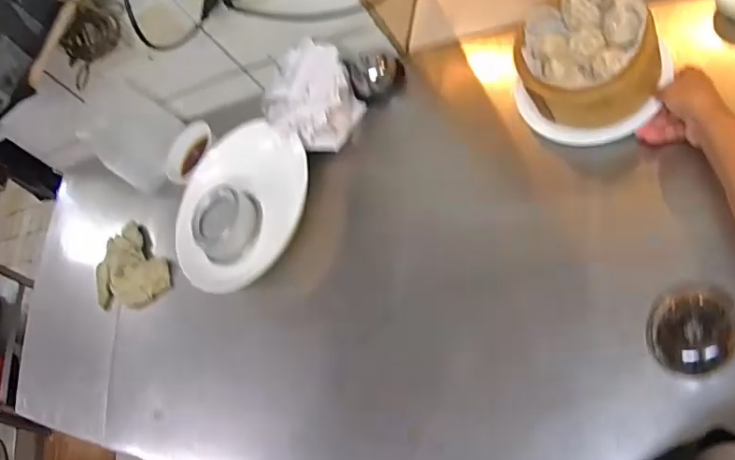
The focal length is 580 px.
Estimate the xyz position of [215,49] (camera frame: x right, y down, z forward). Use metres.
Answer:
(-0.250, -0.268, 0.845)

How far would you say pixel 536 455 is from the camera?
1.761 ft

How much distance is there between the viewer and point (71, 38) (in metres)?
0.786

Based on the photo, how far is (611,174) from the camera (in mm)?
573

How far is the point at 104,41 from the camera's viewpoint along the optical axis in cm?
80.1

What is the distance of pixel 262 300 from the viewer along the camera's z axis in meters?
0.768

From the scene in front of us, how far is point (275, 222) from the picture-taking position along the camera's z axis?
2.520ft

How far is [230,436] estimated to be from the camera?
748 millimetres

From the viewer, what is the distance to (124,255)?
96.5 cm

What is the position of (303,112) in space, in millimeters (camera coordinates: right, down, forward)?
(-92, -156, 775)

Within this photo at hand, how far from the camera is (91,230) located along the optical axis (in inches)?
44.74
